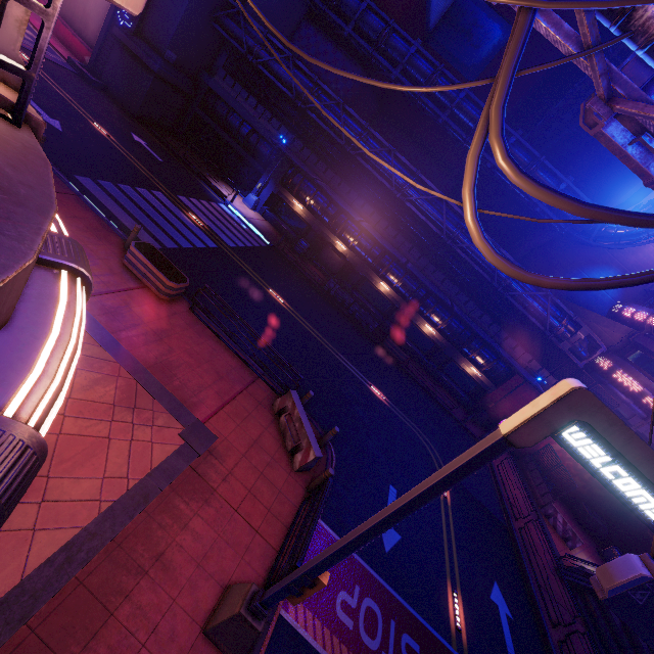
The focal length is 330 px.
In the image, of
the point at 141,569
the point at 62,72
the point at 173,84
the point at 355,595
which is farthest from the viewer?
the point at 173,84

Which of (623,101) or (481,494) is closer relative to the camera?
(623,101)

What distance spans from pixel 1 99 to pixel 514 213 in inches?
1950

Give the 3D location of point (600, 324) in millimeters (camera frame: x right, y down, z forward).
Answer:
(22727, -212, 27188)

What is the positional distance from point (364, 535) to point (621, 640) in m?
19.5

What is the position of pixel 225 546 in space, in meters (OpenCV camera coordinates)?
(-2.20, 4.75, 7.09)

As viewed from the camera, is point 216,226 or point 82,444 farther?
point 216,226

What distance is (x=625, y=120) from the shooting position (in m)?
5.64

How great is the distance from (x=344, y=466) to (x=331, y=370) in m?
5.61

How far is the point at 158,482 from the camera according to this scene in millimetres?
7094

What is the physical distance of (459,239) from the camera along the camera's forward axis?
2361 cm

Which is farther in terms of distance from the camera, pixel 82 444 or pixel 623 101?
pixel 82 444

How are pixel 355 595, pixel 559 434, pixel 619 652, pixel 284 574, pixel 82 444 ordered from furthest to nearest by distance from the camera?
pixel 619 652 → pixel 355 595 → pixel 284 574 → pixel 82 444 → pixel 559 434

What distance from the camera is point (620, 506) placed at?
86.2 feet

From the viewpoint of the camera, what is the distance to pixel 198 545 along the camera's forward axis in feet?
22.2

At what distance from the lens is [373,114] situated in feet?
111

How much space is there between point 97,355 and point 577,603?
2332 centimetres

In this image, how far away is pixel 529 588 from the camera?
1436 centimetres

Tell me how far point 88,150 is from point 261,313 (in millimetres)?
11865

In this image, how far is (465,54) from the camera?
104 feet

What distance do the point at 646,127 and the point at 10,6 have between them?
841 centimetres

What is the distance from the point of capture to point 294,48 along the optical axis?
541 centimetres

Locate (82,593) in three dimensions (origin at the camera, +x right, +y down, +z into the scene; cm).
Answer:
(-387, 421, 517)
